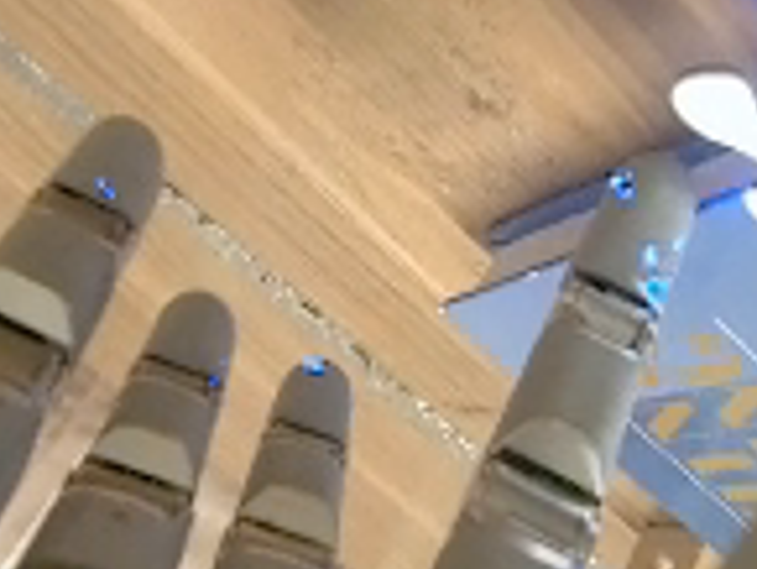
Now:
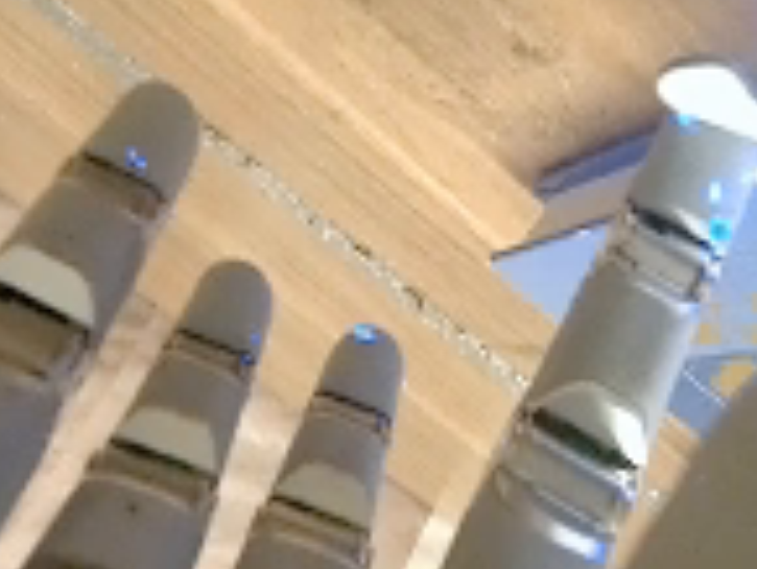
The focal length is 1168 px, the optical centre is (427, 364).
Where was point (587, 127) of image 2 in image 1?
[535, 178]
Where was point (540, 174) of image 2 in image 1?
[489, 226]
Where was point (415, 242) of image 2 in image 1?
[363, 298]
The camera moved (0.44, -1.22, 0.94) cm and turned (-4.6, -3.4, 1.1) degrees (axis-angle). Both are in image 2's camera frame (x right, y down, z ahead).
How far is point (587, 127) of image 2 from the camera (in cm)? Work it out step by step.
In image 1: (535, 178)
Lens distortion: small, but non-square pixels can throw off triangulation
Estimated depth ≈ 21.9 cm
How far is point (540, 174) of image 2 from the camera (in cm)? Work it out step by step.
In image 1: (489, 226)
Lens distortion: small, but non-square pixels can throw off triangulation
Estimated depth ≈ 24.6 cm
